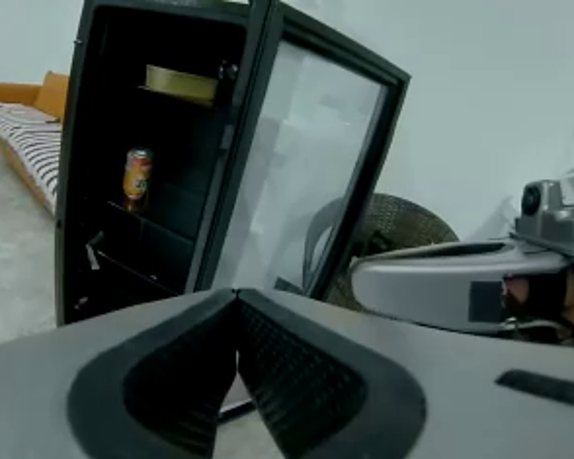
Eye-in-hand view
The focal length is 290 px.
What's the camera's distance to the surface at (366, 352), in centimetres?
About 7.3 cm
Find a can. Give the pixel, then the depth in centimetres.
(137, 174), 60.9 cm
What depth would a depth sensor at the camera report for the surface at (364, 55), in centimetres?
About 42.5 cm
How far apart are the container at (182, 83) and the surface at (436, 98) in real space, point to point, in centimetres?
About 83.8 cm
